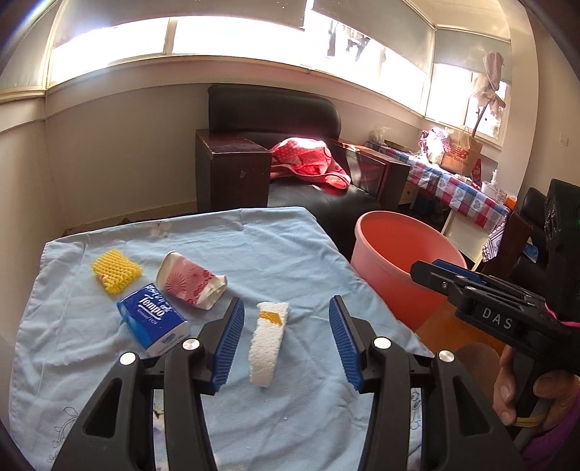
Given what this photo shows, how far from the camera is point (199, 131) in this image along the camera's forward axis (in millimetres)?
984

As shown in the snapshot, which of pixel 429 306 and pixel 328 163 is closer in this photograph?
pixel 429 306

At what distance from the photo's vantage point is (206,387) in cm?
6.2

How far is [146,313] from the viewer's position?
0.607 feet

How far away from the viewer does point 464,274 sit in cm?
15.4

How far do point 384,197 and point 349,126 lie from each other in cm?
94.2

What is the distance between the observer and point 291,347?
211mm

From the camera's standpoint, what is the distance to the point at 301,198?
2.735 feet

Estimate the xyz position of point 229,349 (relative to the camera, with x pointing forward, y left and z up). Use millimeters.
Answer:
(88, 25, -45)

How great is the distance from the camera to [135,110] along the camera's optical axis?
798 millimetres

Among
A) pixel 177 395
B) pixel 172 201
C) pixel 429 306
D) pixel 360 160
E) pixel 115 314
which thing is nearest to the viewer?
pixel 177 395

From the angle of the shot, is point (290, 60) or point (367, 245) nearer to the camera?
point (367, 245)

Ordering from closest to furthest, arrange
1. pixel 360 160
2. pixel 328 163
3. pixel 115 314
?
pixel 115 314 → pixel 360 160 → pixel 328 163

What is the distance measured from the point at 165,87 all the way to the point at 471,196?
1910 millimetres

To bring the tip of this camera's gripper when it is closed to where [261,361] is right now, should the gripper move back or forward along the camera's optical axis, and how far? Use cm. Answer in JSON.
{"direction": "forward", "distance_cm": 4.8}

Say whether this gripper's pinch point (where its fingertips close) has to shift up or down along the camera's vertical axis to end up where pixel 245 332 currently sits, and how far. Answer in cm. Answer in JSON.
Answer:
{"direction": "down", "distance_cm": 5.6}

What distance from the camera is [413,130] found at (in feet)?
6.13

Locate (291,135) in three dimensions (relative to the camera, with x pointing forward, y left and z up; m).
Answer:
(1.124, -0.020, 0.607)

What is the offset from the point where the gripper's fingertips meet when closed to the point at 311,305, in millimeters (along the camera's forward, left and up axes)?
(132, -29, -36)

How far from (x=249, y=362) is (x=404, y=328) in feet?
0.59

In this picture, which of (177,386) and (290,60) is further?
(290,60)

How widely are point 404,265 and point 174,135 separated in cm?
123.5

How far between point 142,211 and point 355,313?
138.7 centimetres

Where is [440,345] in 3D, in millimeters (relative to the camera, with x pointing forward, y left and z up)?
(721, -652, -422)

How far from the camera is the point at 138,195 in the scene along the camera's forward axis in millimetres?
1102

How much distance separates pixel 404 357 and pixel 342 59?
6.157ft

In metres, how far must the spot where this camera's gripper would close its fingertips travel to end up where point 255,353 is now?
0.09
